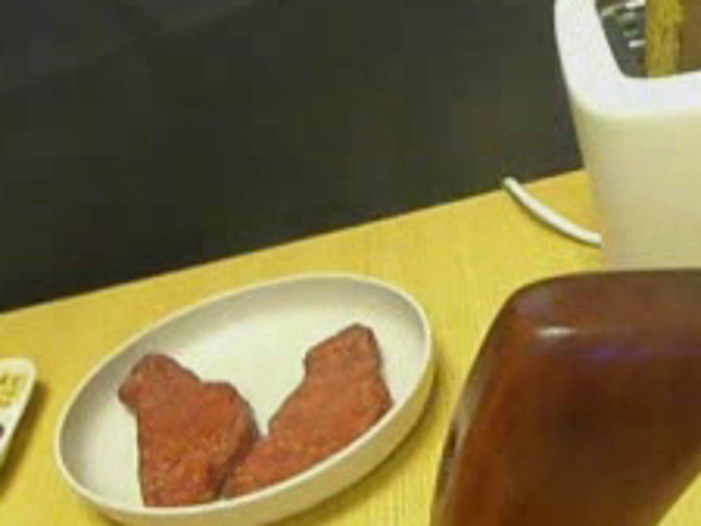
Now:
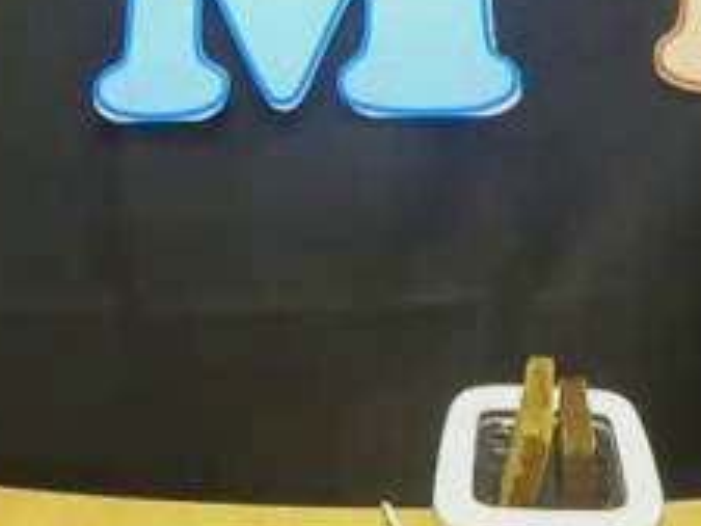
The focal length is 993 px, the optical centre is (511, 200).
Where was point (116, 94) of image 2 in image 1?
out of view
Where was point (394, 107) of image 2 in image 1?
out of view
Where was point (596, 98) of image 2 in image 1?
out of view
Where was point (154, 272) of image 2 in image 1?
out of view
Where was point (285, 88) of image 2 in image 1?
out of view
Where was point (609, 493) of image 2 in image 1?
out of view
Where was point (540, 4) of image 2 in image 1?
out of view
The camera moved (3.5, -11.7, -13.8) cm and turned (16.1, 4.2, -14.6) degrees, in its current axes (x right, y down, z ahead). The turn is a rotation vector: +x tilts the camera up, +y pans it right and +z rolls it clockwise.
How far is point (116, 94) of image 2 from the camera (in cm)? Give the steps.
In image 1: out of view, so can't triangulate
Depth ≈ 77.5 cm
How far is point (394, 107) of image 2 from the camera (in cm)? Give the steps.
In image 1: out of view, so can't triangulate
Depth ≈ 81.6 cm
